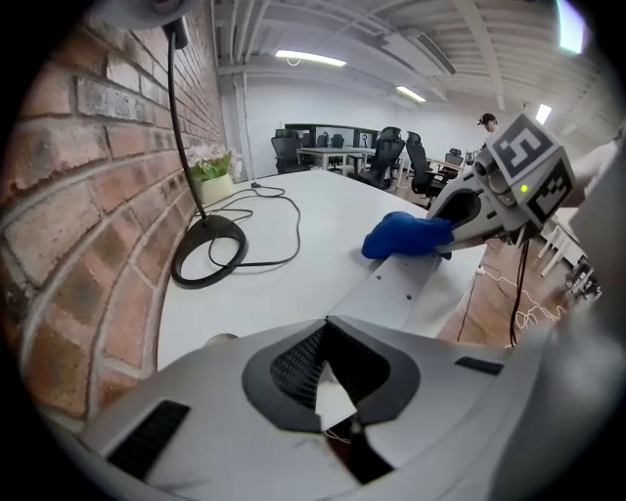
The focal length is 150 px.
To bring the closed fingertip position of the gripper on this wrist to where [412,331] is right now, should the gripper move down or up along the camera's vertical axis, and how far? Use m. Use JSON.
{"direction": "down", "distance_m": 0.038}

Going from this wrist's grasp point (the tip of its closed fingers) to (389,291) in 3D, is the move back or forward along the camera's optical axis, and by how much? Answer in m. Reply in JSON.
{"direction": "forward", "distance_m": 0.032}

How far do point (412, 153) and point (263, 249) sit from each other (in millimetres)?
2214

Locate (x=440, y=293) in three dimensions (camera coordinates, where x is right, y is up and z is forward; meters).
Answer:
(0.153, -0.065, 0.163)

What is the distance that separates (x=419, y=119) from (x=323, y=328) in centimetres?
586.6

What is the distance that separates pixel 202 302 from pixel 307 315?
13.9 cm

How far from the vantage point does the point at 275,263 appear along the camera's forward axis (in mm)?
190

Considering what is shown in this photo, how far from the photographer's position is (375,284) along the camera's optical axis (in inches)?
5.68

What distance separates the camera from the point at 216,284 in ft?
0.58

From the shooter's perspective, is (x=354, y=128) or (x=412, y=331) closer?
(x=412, y=331)

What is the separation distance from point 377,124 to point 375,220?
5.26m

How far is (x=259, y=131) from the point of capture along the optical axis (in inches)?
105.52

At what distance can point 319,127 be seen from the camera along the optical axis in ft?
10.83

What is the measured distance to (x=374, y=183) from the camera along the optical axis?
6.127 feet

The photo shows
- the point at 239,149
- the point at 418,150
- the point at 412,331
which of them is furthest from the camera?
the point at 239,149

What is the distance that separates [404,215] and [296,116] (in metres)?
4.14

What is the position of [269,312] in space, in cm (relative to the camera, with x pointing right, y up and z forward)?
(-6.3, -7.6, 15.0)

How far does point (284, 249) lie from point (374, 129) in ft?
17.42

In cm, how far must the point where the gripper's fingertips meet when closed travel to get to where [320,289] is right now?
6.9

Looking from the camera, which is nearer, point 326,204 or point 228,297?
point 228,297

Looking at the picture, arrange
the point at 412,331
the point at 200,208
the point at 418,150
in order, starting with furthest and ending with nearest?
the point at 418,150 > the point at 200,208 > the point at 412,331

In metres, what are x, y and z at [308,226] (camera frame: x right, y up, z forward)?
(-0.034, 0.037, 0.291)

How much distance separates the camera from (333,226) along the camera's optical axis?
0.958 feet

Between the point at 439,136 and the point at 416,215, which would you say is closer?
the point at 416,215

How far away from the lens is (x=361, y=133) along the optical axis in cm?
372.9

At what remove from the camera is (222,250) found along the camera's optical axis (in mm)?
232

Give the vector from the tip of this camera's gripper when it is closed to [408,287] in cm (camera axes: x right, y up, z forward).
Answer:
(7.8, 0.9, 2.9)
